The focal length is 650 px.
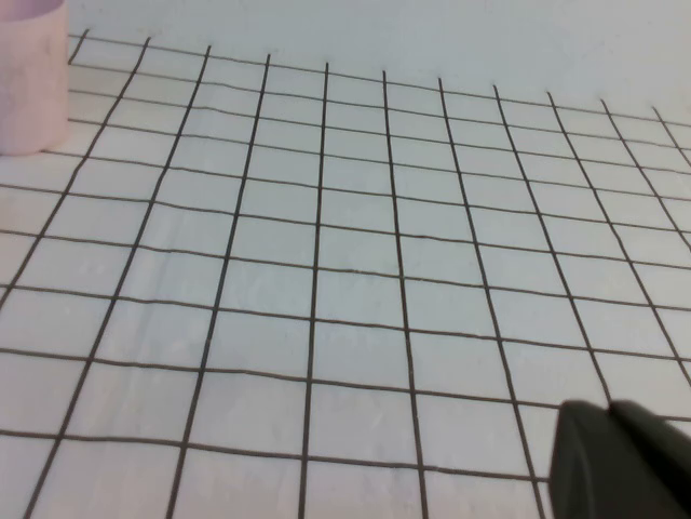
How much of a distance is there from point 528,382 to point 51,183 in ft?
0.866

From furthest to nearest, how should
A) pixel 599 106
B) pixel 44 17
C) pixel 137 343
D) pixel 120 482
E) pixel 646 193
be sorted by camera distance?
1. pixel 599 106
2. pixel 646 193
3. pixel 44 17
4. pixel 137 343
5. pixel 120 482

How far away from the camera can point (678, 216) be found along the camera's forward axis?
42.3 cm

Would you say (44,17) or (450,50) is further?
(450,50)

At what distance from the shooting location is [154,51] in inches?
18.53

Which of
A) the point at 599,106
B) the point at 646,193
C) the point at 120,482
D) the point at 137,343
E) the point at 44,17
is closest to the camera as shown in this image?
the point at 120,482

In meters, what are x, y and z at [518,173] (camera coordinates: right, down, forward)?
(0.120, -0.062, 0.431)

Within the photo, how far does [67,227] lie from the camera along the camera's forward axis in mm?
327

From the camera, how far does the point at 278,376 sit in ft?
0.927

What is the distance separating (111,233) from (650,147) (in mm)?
383

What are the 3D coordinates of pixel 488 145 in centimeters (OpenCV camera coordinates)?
(10.4, -8.4, 45.0)

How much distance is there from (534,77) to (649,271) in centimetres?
20.6

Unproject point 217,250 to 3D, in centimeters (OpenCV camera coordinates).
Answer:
(-6.1, -0.9, 33.3)

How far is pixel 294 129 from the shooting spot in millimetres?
427

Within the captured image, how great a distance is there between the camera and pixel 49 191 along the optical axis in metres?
0.345

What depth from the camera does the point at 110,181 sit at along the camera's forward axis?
35.9 centimetres

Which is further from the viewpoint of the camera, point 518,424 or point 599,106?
point 599,106

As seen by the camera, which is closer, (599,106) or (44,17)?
(44,17)

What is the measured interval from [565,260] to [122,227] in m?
0.243

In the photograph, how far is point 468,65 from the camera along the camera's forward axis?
1.668ft

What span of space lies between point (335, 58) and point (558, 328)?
28.1 centimetres

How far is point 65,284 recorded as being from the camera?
300mm

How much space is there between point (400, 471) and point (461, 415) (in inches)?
1.63
